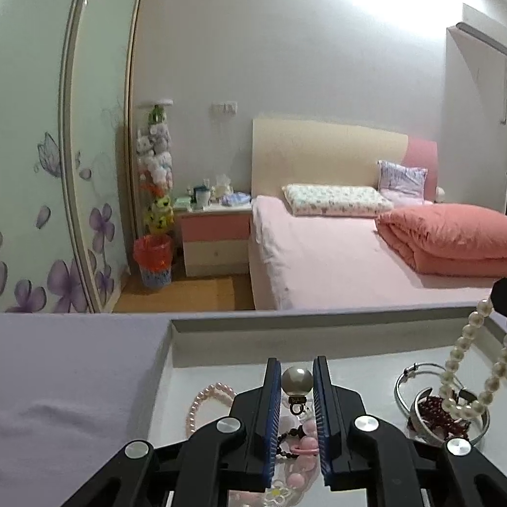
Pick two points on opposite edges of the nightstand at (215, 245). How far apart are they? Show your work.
True size ≈ 46.1 cm
Endpoints: (213, 203), (218, 275)
Size in pixels = sqrt((218 - 213)^2 + (275 - 203)^2) = 72 px
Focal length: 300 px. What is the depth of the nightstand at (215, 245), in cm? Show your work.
Distance from the camera = focal length * true size / size in pixels = 300 * 46.1 / 72 = 192.1 cm
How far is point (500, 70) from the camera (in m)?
1.785
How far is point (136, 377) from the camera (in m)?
0.222
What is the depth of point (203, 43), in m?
1.441
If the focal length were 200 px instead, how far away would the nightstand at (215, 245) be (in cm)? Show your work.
Distance from the camera = focal length * true size / size in pixels = 200 * 46.1 / 72 = 128.1 cm
